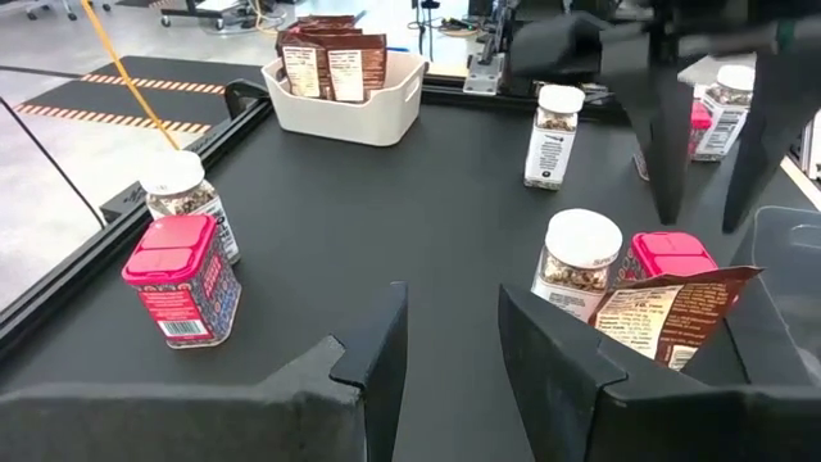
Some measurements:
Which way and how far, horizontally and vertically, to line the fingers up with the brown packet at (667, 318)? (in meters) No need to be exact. Right: 0.14 meters and down: 0.08 meters
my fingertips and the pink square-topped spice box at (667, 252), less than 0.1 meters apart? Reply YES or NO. NO
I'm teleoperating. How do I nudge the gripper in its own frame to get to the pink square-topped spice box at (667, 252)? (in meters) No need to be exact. Right: 0.16 meters, down: 0.05 meters and forward: 0.17 meters
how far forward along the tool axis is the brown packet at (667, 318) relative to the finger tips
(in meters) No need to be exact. 0.12 meters
